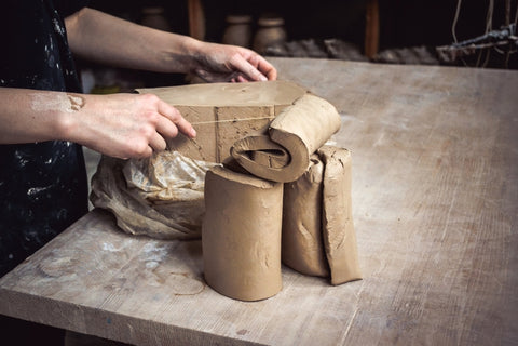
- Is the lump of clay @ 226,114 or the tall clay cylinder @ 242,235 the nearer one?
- Of the tall clay cylinder @ 242,235 and the lump of clay @ 226,114, the one nearer the lens is the tall clay cylinder.
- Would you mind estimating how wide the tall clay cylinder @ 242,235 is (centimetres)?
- Side to side, the width of the tall clay cylinder @ 242,235 is about 9.9cm.
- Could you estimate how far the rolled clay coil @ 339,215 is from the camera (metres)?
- Measured from the camera, the rolled clay coil @ 339,215 is 1.112m away.
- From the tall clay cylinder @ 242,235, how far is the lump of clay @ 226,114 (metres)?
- Taking depth into account, the tall clay cylinder @ 242,235 and the lump of clay @ 226,114 are 0.243m apart.
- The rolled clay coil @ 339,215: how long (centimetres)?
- In the real world, the longest dimension of the rolled clay coil @ 339,215 is about 17.7cm.
